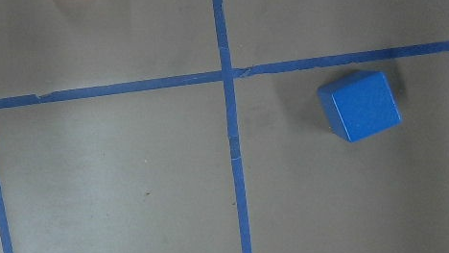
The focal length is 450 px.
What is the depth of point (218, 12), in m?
0.429
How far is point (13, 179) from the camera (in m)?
0.454
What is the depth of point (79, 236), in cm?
46.0
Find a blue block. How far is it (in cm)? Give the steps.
Pixel: (360, 107)
Edge pixels: (328, 118), (392, 92)
Apparent size = √((392 − 328)² + (118 − 92)²) = 69 px
Physical size ≈ 6.0 cm
Distance = focal length × physical size / apparent size = 450 × 6.0 / 69 = 39.1 cm
